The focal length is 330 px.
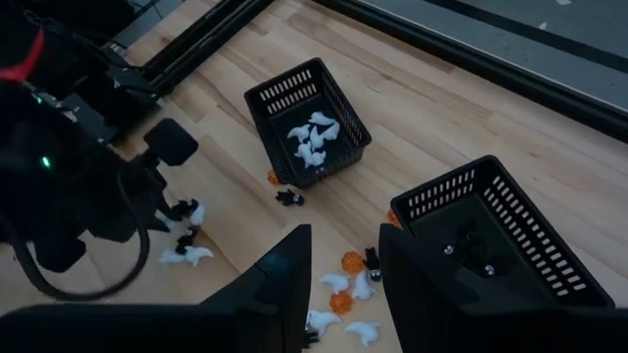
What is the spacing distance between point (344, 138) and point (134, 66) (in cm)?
40.2

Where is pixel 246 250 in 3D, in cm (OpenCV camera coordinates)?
(-8.1, 8.8, 39.3)

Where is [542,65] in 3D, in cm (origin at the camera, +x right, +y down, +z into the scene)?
(99.1, -48.2, 142.0)

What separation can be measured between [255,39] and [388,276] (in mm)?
554

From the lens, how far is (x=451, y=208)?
357mm

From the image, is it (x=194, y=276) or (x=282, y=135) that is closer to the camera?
(x=194, y=276)

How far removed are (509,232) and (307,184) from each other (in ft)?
0.722

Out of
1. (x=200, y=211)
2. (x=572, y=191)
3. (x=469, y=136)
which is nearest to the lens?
(x=572, y=191)

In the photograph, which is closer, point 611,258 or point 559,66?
point 611,258

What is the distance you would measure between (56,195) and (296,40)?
0.420 meters

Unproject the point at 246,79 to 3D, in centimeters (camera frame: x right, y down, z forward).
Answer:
(-10.8, -15.5, 52.7)

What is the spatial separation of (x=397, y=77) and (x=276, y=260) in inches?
16.96

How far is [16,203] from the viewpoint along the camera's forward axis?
215mm

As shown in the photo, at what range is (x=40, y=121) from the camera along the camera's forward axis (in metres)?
0.244

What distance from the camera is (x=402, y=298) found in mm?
86

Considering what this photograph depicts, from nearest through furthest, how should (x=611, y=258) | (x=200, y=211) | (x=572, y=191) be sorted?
(x=611, y=258) < (x=572, y=191) < (x=200, y=211)

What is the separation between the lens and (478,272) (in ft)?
1.048

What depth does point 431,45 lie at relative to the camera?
1.483ft

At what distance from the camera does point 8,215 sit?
8.53 inches

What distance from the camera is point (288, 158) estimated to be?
43.3 cm

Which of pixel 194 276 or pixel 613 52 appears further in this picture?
pixel 613 52

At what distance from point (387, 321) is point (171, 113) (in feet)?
1.452

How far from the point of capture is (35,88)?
0.417m
